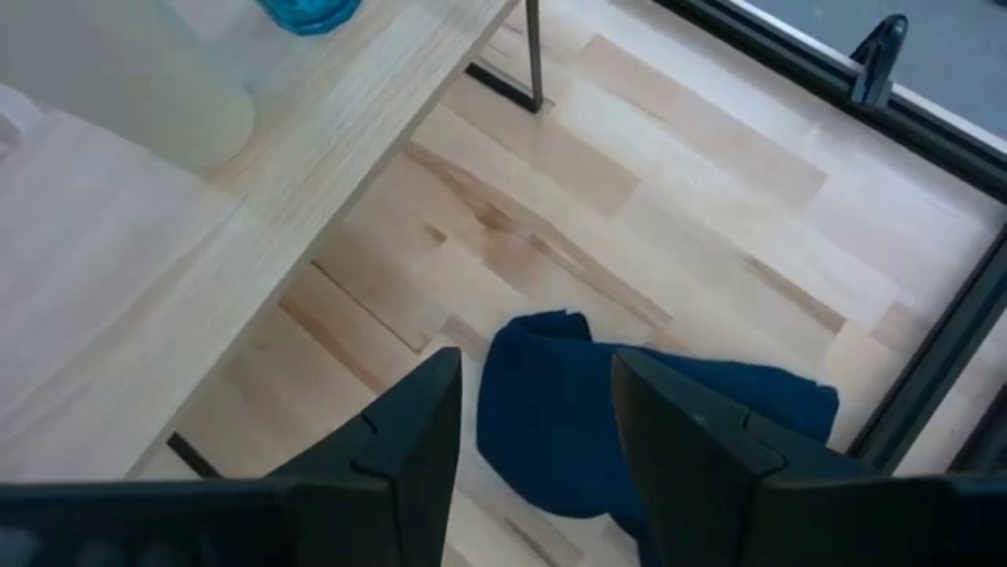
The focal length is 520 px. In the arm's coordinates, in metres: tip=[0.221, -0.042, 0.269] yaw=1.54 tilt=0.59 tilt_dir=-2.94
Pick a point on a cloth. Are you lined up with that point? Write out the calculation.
Cloth: pixel (546, 433)
Going straight down, the gripper lands at: (572, 390)
Error right in the picture ~ -0.017 m
Error up in the picture ~ -0.029 m
Picture right, in the arm's axes = (cos(yaw), sin(yaw)) = (cos(1.54), sin(1.54)) = (0.031, 1.000)
Picture up, in the arm's axes = (-sin(yaw), cos(yaw)) = (-1.000, 0.031)
Move = error right * picture right + error up * picture up = -0.017 * (0.031, 1.000) + (-0.029) * (-1.000, 0.031) = (0.028, -0.018) m
New position = tip + move = (0.221, -0.042) + (0.028, -0.018) = (0.249, -0.060) m
Length of the move = sqrt(0.028**2 + (-0.018)**2) = 0.033 m
Lined up (within 0.02 m)? 0.033 >= 0.02, so no
